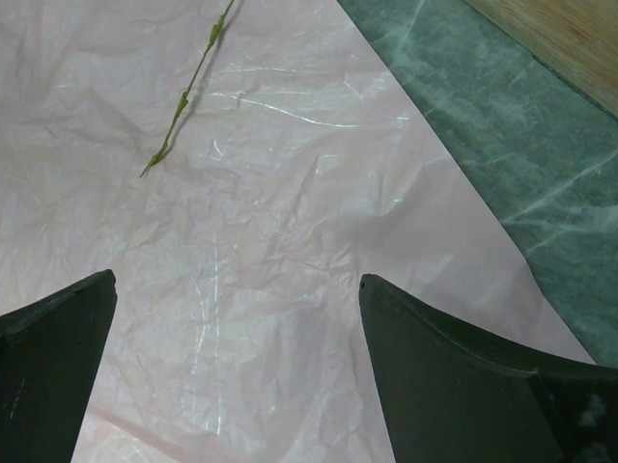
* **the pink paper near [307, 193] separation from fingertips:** 132 millimetres
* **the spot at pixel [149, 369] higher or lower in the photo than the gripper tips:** lower
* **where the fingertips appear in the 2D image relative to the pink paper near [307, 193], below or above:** below
